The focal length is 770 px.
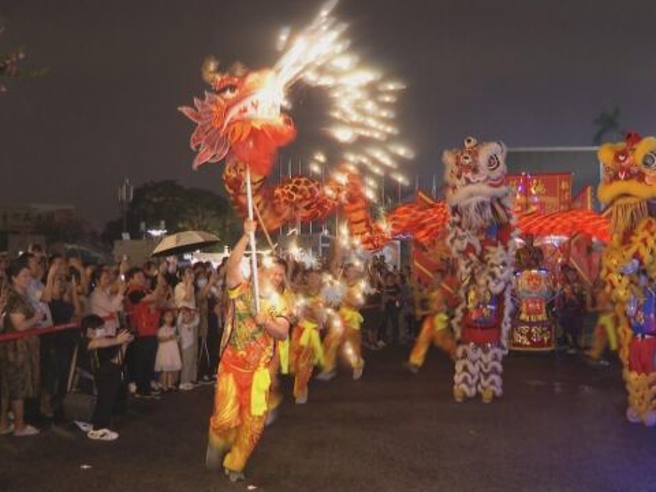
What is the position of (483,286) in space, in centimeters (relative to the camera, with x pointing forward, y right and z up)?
(855, 173, -45)

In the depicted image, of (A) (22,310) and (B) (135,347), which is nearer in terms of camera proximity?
(A) (22,310)

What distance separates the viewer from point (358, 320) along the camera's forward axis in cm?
1026

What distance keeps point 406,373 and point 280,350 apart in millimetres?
2363

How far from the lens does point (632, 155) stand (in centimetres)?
766

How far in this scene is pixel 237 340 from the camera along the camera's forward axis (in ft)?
18.0

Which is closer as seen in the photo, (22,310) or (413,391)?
(22,310)

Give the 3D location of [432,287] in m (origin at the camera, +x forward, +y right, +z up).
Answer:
(11.33, 1.54, -0.61)

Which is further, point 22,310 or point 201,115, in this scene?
point 22,310

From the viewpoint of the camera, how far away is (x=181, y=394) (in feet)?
29.6

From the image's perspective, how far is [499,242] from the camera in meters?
8.69

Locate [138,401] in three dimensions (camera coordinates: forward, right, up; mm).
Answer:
(8543, -2106, -1725)

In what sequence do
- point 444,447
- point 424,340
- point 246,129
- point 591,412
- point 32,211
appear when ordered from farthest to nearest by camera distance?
point 32,211
point 424,340
point 591,412
point 444,447
point 246,129

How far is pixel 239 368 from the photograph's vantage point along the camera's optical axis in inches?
215

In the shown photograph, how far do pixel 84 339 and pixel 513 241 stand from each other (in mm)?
4785

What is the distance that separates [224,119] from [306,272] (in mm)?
5371

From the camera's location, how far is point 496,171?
8.78 metres

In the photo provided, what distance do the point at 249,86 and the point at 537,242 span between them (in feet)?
47.5

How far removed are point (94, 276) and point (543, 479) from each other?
17.7 feet

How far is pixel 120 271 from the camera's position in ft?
31.3

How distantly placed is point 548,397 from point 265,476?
4430mm

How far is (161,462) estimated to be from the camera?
608 cm

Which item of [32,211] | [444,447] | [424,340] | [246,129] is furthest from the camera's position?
[32,211]
